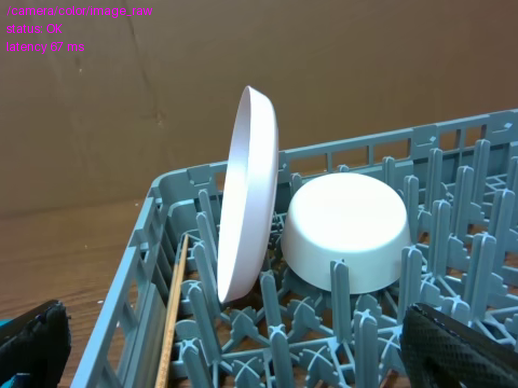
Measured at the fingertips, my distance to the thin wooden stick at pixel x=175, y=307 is 248 millimetres.
